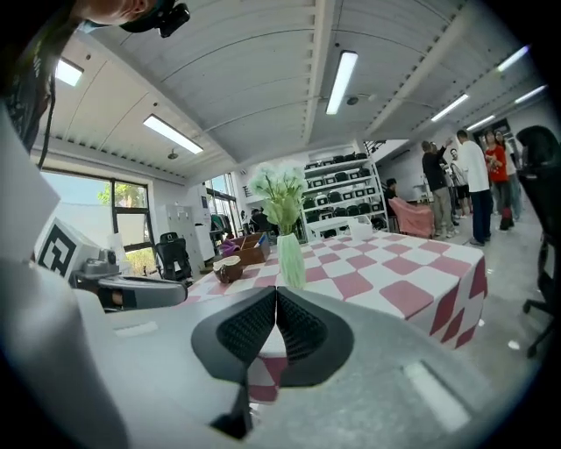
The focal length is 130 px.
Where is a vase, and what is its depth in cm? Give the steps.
Pixel: (290, 247)
Edge pixels: (278, 263), (304, 259)
Size in pixels = √((304 - 278)² + (263 - 259)²) = 26 px
Real size ≈ 5.3 cm
Depth = focal length · real size / size in pixels = 130 · 5.3 / 26 = 26.5 cm
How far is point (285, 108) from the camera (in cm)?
198.7
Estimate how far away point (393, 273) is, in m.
0.211
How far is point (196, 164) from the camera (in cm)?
308.8
